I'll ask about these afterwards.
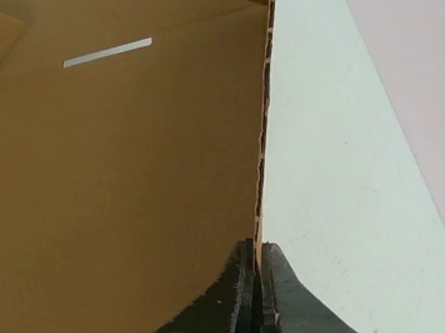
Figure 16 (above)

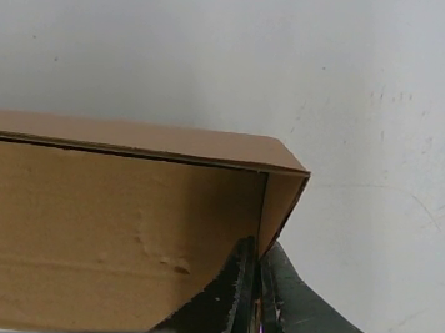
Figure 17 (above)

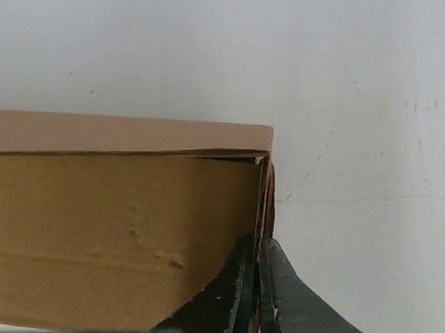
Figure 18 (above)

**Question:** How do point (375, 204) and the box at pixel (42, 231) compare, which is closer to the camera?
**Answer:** The box at pixel (42, 231), I think.

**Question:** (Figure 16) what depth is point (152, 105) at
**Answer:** Close to 9.5 inches.

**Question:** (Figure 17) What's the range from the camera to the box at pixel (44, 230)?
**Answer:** Around 6.6 inches.

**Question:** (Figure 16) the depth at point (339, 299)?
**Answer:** 19.5 inches, roughly.

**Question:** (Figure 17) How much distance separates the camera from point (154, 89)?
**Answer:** Maybe 14.3 inches.

